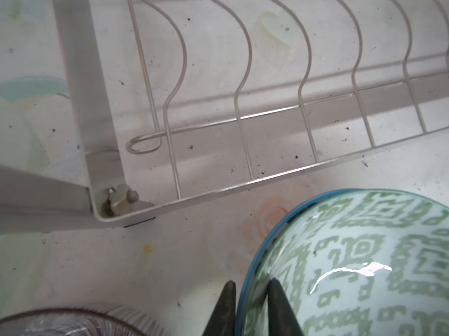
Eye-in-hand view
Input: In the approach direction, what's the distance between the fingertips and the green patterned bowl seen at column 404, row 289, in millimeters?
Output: ~14 mm
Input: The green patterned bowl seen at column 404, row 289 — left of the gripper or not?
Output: nope
